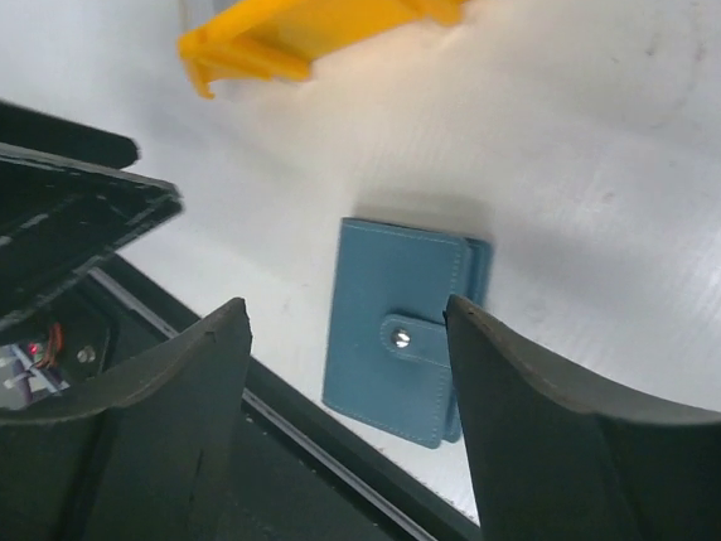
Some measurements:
Along the gripper's pointing direction, would the card holder located at (392, 318) lie beyond a 74 mm advance? Write 1 for yes and 0 for no. 0
The card holder located at (392, 318) is on the left or the right of the end effector? Reply in plain English. Right, judging by the image.
